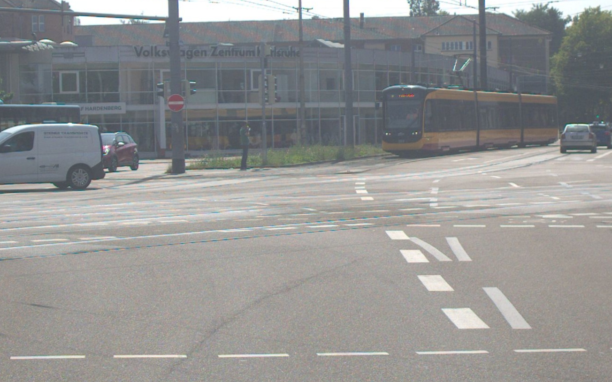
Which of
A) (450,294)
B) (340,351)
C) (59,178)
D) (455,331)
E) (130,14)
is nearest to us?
(340,351)

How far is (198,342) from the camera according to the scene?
11944 millimetres

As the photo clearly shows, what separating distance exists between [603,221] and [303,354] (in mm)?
14018

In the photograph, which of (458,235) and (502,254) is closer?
(502,254)

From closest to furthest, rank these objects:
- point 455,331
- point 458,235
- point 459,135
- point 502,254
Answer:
point 455,331
point 502,254
point 458,235
point 459,135

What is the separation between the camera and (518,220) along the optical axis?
24.7 metres

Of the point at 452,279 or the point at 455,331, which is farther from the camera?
the point at 452,279

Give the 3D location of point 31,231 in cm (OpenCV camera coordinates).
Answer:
(-414, 61, 2419)

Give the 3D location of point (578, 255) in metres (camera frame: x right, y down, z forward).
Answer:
(3.25, 0.77, 19.26)

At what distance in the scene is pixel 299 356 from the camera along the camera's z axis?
11291 millimetres

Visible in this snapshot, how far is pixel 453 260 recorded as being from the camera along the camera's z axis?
739 inches

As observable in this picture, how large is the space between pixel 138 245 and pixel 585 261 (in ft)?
18.8

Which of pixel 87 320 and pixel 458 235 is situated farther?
pixel 458 235

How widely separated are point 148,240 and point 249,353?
10.4 meters

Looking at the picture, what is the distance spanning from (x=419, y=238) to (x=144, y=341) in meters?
10.1

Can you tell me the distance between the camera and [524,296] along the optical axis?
49.9ft

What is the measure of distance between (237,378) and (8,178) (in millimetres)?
33138

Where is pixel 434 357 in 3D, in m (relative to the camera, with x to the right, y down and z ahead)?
(0.90, 1.15, 11.24)

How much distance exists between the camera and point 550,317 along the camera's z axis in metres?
13.6

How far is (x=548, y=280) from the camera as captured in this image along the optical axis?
16.5 metres

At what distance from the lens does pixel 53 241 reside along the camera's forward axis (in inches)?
858

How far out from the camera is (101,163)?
143 feet

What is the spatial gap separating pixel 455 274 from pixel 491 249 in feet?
7.74
